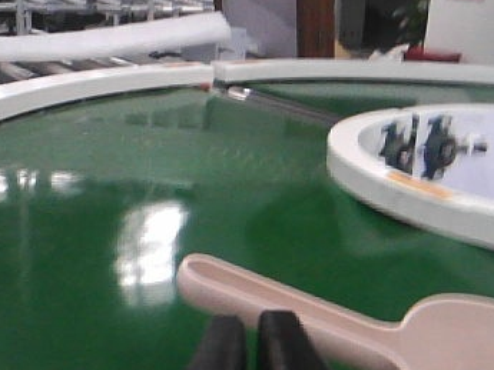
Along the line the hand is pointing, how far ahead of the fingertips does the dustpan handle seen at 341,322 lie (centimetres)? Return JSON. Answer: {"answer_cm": 22.0}
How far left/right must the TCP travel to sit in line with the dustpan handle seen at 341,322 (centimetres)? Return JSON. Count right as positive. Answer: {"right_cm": 5.3}
